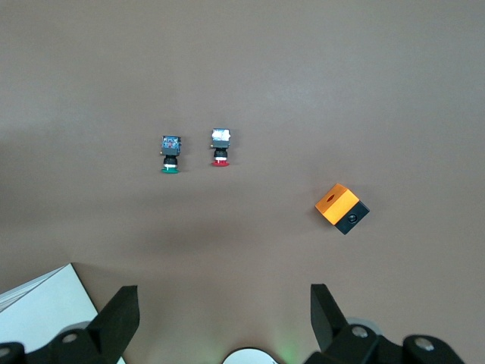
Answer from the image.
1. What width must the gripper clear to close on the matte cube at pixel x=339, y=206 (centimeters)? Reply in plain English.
The matte cube at pixel x=339, y=206 is roughly 8.8 cm across.
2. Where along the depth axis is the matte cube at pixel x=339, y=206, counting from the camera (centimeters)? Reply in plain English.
In camera coordinates, the matte cube at pixel x=339, y=206 has a depth of 58.1 cm.
